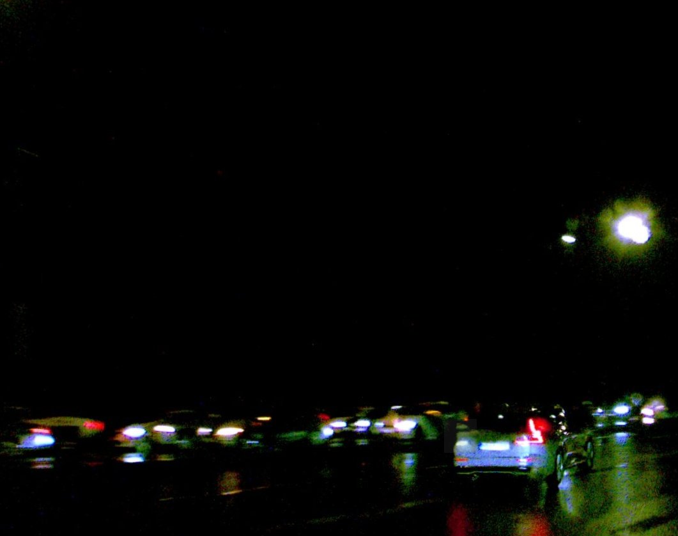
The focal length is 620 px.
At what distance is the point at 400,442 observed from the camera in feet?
61.5

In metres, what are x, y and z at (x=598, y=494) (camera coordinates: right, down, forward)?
(3.89, 3.33, 8.54)

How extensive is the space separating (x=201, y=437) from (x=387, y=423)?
265 inches

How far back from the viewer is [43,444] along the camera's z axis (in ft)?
69.3

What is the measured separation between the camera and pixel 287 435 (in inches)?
737

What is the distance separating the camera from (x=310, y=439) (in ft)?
63.7

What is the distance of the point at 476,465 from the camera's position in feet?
30.6

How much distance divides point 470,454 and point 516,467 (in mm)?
825

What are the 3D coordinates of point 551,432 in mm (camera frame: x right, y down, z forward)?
(3536, 2665, 9783)

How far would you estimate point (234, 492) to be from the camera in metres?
10.3

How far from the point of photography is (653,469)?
11.3 meters

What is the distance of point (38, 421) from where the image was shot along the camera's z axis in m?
21.3

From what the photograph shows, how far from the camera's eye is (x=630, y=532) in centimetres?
609

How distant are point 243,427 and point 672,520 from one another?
44.1 feet

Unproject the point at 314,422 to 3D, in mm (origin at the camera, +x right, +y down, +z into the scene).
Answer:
(-845, 4769, 19488)
